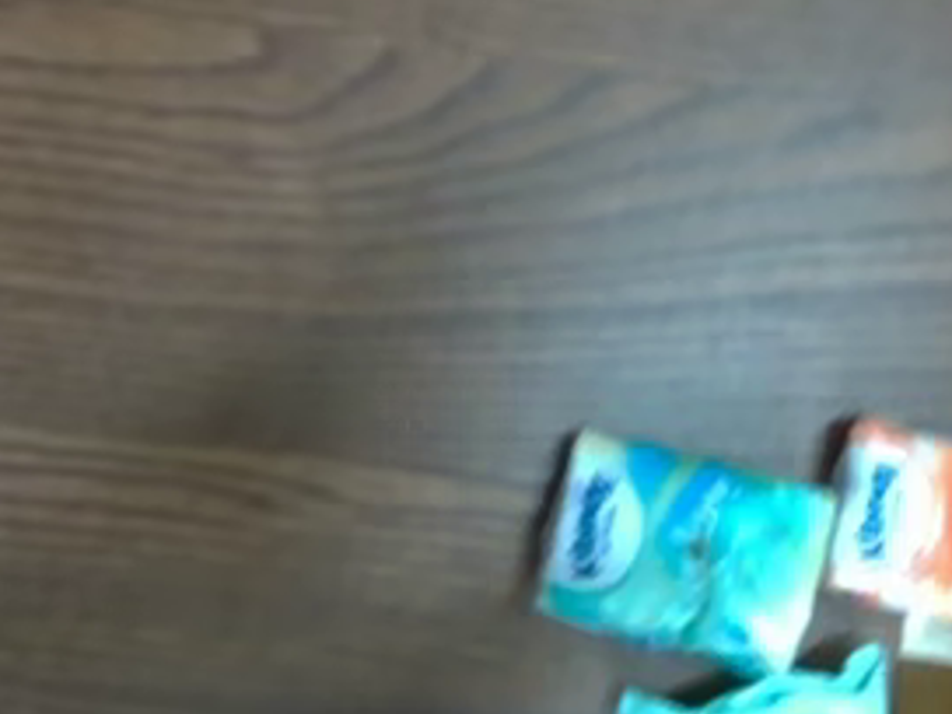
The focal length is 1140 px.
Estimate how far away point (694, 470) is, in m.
0.313
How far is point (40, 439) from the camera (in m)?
0.327
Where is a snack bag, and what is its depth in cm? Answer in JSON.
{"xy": [687, 537], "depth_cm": 30.9}
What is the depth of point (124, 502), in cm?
33.0
